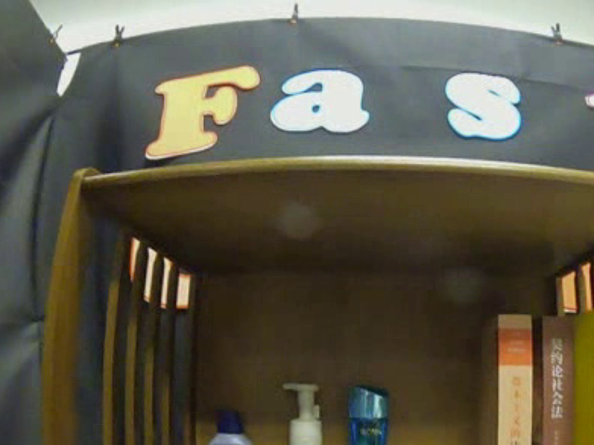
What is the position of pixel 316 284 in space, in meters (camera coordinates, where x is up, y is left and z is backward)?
(-0.112, -0.031, -0.781)

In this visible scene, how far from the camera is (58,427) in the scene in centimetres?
37.7

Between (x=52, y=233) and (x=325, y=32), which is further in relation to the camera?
(x=325, y=32)

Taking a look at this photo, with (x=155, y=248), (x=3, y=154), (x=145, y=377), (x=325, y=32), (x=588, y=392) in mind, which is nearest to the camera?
(x=588, y=392)

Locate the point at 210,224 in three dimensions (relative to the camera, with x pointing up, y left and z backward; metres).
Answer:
(0.002, 0.102, -0.587)

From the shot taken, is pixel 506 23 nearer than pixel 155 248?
No

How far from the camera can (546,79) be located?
1312mm

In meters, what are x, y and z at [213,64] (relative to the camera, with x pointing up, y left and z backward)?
(0.575, 0.265, -1.458)

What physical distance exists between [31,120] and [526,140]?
139.7 cm

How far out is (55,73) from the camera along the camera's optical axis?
4.893 feet

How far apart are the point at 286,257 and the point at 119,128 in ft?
3.042

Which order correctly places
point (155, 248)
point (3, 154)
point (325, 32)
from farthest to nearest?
point (325, 32), point (3, 154), point (155, 248)

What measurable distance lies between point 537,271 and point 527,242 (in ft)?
0.495

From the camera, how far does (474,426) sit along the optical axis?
647 millimetres

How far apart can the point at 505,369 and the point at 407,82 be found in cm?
105.9

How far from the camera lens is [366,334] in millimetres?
734

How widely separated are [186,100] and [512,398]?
125.1cm

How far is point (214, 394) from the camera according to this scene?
0.727m

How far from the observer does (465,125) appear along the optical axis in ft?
4.117

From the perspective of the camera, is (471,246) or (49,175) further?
(49,175)

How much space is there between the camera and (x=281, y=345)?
2.445 feet

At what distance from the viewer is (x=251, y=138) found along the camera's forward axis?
1.304m

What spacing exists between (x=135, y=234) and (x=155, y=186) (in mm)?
141
